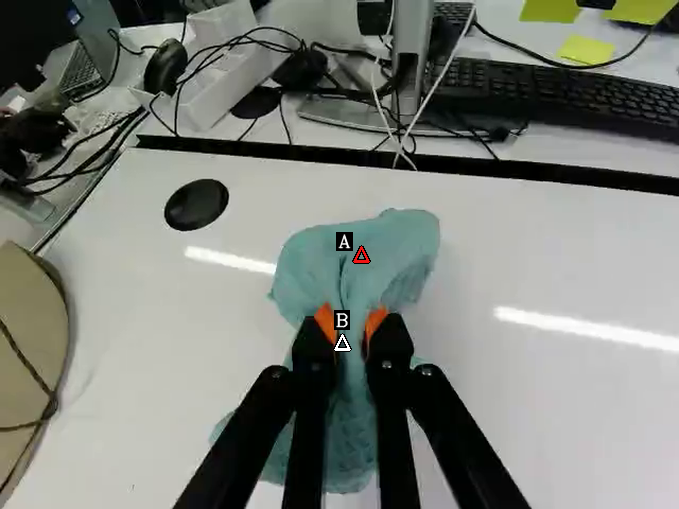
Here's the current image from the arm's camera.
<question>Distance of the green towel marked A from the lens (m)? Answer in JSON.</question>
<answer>{"estimate_m": 0.152}</answer>
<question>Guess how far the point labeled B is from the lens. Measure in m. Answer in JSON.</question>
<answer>{"estimate_m": 0.129}</answer>
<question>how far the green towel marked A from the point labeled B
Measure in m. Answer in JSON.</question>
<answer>{"estimate_m": 0.052}</answer>
